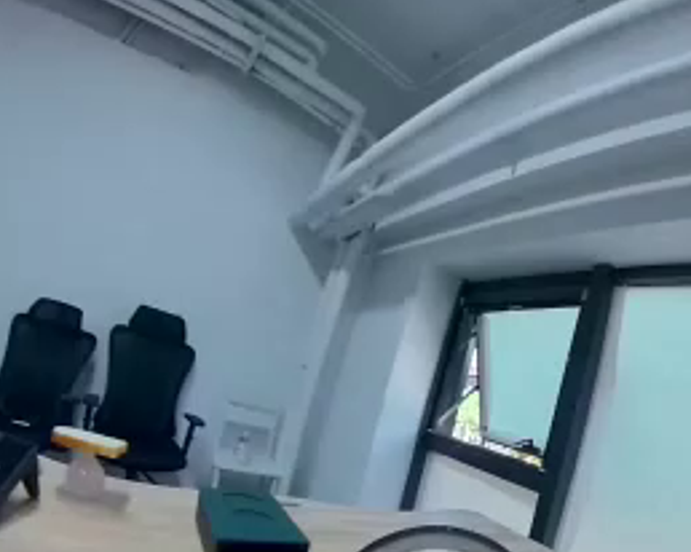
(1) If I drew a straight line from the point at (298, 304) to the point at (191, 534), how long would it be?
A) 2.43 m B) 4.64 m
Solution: A
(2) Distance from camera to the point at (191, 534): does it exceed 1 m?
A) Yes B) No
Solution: B
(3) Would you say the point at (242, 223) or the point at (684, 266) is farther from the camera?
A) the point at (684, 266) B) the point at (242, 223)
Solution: B
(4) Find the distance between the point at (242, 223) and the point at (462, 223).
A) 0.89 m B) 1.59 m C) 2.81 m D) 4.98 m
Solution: B
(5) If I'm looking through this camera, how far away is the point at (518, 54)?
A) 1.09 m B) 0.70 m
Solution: A
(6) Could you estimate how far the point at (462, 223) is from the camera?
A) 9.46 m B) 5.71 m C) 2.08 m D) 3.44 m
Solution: C
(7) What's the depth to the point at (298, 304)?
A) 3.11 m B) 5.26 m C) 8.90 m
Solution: A
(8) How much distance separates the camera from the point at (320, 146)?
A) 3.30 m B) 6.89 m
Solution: A
